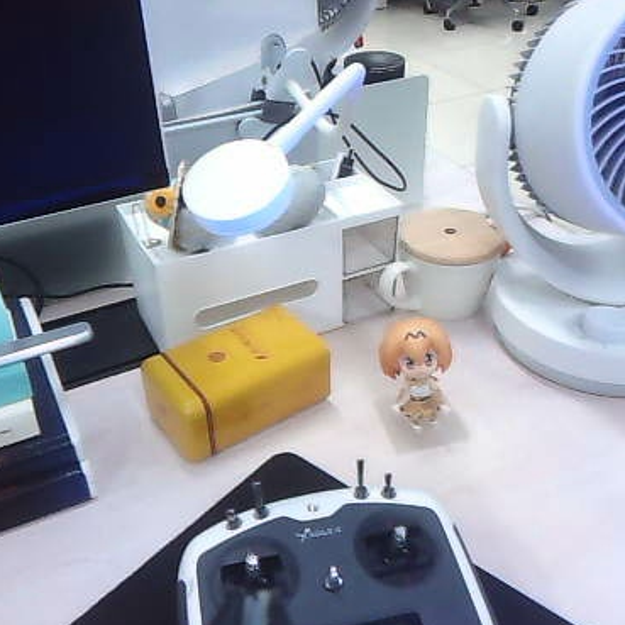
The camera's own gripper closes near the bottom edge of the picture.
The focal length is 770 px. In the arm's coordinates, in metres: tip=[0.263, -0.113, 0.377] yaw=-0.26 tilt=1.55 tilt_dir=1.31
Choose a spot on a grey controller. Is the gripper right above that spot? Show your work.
Grey controller: pixel (349, 608)
Going straight down, the gripper lands: below the picture
Offset right in the picture ≈ 0.000 m
Offset up in the picture ≈ 0.227 m
Picture right, in the arm's axes = (cos(yaw), sin(yaw)) = (cos(-0.26), sin(-0.26)) = (0.966, -0.257)
Picture up, in the arm's axes = (-sin(yaw), cos(yaw)) = (0.257, 0.966)
Move = offset right * picture right + offset up * picture up = 0.000 * (0.966, -0.257) + 0.227 * (0.257, 0.966) = (0.058, 0.219) m
New position = tip + move = (0.263, -0.113) + (0.058, 0.219) = (0.321, 0.106) m
Length of the move = sqrt(0.058^2 + 0.219^2) = 0.227 m
Lined up (within 0.02 m)? 0.227 >= 0.02, so no
